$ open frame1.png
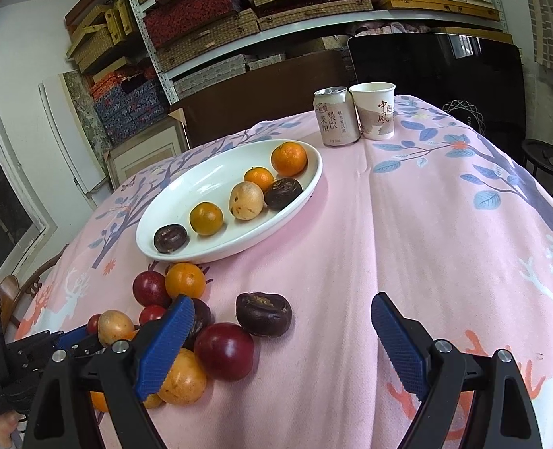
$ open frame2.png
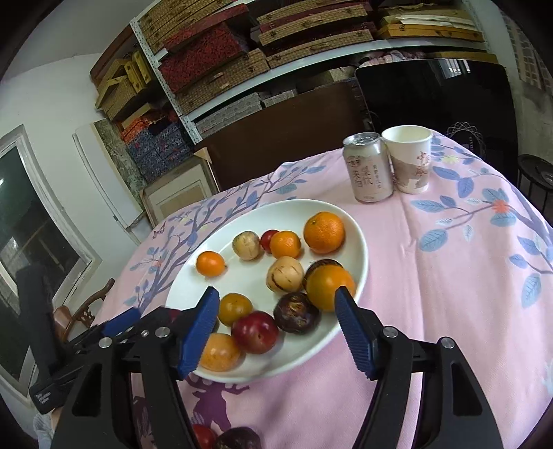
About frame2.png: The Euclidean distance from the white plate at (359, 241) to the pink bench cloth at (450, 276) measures 99 mm.
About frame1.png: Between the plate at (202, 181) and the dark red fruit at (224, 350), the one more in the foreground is the dark red fruit.
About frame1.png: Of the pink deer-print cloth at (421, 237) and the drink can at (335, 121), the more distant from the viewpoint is the drink can.
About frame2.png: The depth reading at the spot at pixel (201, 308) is 94 mm.
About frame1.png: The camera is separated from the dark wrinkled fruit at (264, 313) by 153 mm.
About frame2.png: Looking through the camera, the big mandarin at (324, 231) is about 220 mm away.
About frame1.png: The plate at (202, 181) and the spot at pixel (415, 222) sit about 324 mm from each other.
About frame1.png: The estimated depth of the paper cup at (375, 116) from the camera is 317 mm.
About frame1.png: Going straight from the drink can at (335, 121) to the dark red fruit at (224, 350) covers 335 mm.
